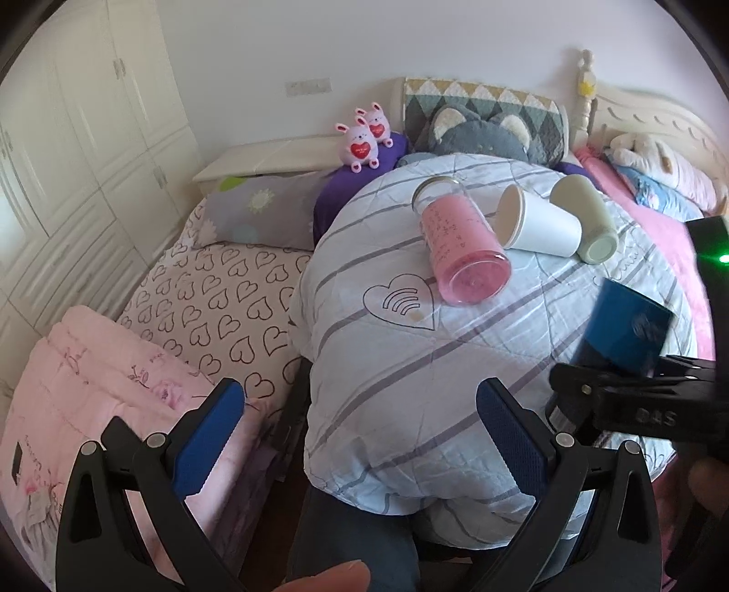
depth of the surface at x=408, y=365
21 cm.
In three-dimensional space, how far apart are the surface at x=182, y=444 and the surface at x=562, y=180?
43 cm.
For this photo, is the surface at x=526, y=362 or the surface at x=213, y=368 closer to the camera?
The surface at x=526, y=362.
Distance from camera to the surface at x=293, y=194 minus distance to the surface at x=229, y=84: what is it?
-17 cm.
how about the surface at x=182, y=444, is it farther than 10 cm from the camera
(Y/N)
N.
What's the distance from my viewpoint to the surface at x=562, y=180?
27 cm.
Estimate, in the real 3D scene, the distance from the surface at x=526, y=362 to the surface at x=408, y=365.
10 cm.
